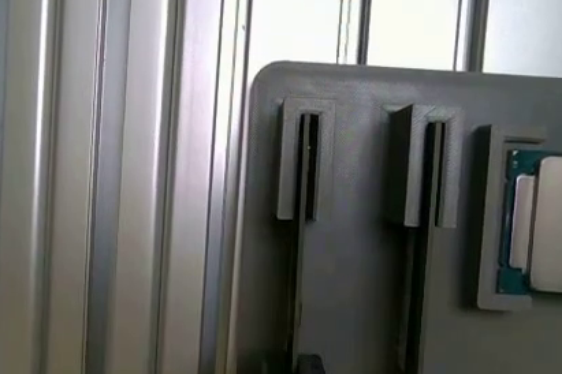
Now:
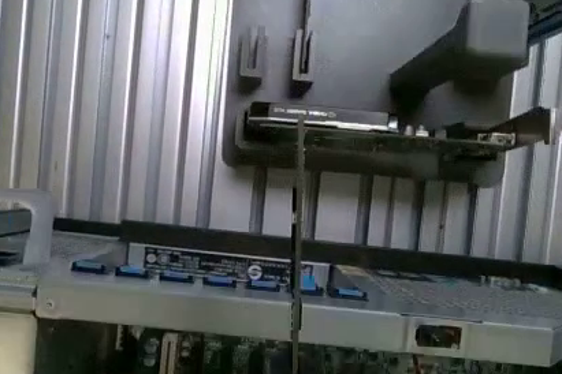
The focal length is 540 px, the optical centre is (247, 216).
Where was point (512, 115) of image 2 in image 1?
out of view
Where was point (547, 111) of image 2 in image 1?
out of view
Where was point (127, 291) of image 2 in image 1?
out of view
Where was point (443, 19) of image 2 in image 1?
out of view
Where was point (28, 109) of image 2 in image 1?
out of view
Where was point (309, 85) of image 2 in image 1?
out of view
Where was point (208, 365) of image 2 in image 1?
out of view
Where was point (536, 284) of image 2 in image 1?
out of view
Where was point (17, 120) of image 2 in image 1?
out of view
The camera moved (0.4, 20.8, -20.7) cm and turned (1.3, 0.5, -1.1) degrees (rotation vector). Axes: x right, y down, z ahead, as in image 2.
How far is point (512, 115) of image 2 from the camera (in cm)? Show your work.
In image 1: out of view, so can't triangulate
Depth by eye ≈ 39.8 cm
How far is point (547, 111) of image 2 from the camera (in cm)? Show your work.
In image 1: out of view, so can't triangulate
Depth by eye ≈ 27.6 cm
